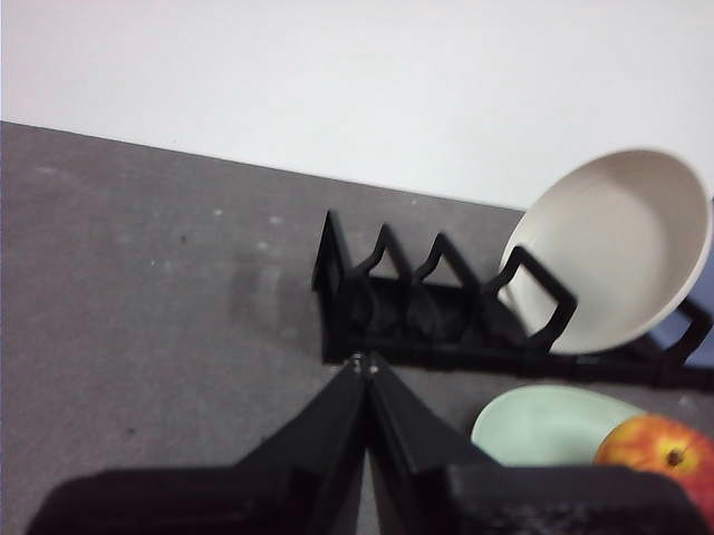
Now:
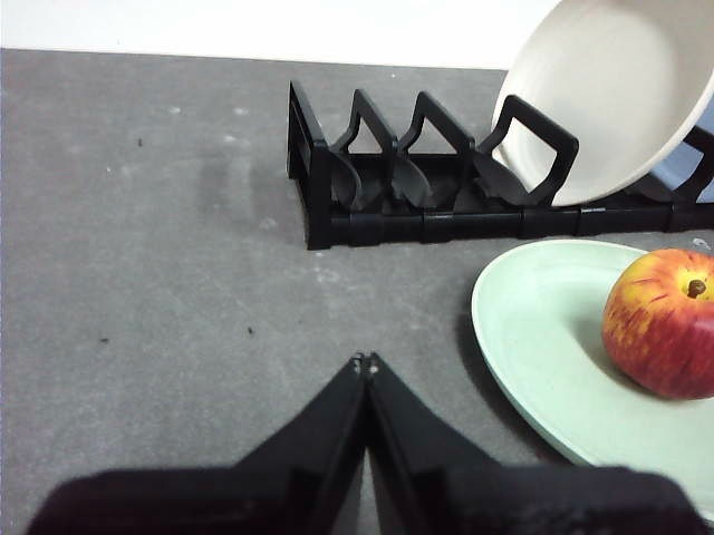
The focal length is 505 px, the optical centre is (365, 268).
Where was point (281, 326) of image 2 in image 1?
hidden
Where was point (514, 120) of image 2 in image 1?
[521, 266]
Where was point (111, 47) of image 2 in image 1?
[167, 145]
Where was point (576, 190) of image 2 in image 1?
[573, 339]
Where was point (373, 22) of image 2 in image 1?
[401, 155]
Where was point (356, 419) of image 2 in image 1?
on the gripper
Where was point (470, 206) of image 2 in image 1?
[475, 341]
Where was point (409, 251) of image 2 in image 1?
[416, 376]
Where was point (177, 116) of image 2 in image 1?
[219, 218]
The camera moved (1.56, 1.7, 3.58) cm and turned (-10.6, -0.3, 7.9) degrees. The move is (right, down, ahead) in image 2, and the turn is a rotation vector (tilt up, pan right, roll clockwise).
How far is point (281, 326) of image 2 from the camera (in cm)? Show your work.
Match in image 1: hidden, so can't triangulate
Depth ≈ 28.7 cm
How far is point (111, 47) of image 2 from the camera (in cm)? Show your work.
Match in image 1: (167, 145)
Lens distortion: small
Corrected for the turn = (167, 145) rotated by (10.6, 0.3, -7.9) degrees = (136, 72)
Shift in x = 136 − 111 = 25 px
Pixels from centre = 136 − 365 = -229 px
Depth = (focal length × move right − pixels from centre × move ahead) / shift = (505 × 1.56 − (-229) × 3.58) / 25 = (787.8 − (-819.82)) / 25 = 1607.62 / 25 = 64.3 cm
